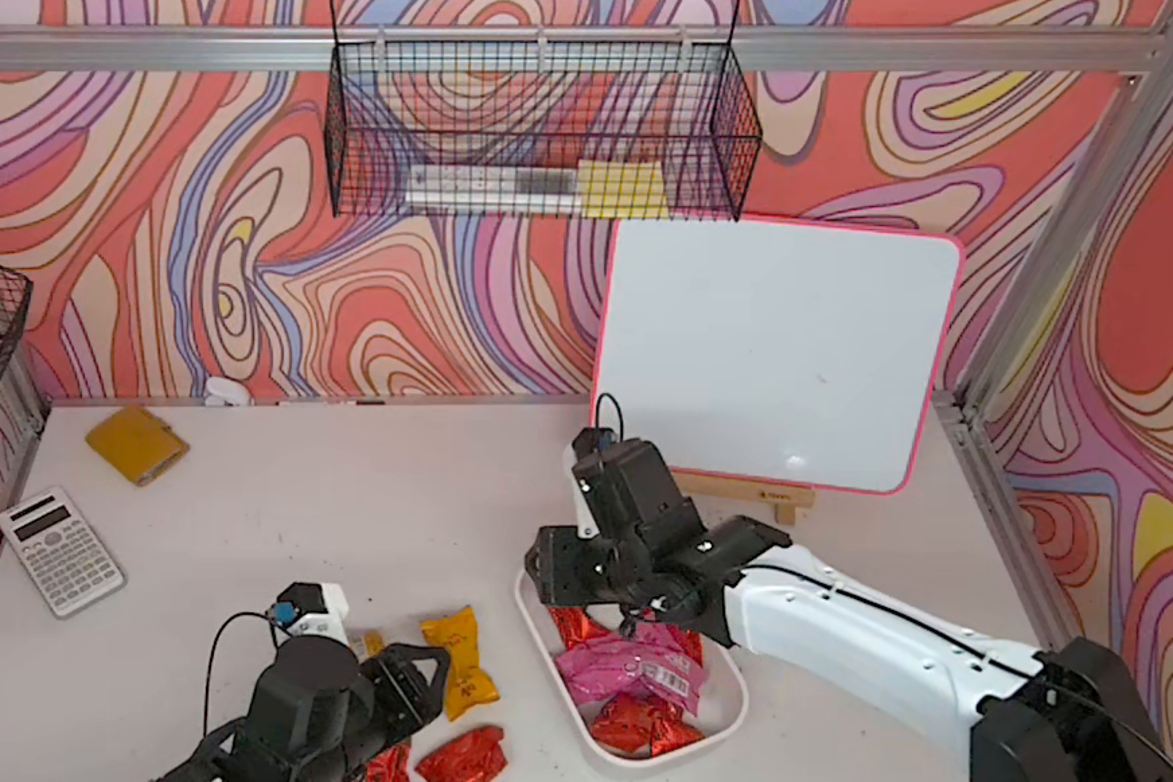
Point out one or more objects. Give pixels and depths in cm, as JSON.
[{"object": "grey calculator", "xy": [57, 548], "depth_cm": 106.8}, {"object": "yellow square pad", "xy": [141, 446], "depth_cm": 118.0}, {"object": "yellow sticky notes", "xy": [614, 189], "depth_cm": 83.6}]
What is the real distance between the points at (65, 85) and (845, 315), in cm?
82.2
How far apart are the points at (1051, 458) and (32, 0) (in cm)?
114.8
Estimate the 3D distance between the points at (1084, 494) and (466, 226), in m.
0.728
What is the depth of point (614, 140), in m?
1.018
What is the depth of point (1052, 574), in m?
1.113
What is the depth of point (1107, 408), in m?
1.010
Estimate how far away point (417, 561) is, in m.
1.075
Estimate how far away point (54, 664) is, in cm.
102.0
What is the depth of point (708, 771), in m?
0.921
